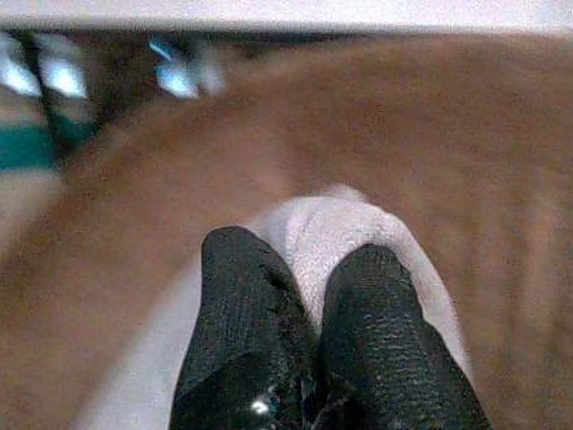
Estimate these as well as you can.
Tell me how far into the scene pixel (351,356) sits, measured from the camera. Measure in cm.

About 6.4 cm.

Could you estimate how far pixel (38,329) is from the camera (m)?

0.345 m, roughly.

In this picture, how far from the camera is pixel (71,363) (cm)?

Pixel (71,363) sits about 35.3 cm away.

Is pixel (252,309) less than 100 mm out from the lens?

Yes.

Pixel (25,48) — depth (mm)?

It's 652 mm away.

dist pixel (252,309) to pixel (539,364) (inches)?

Approximately 16.4 in.

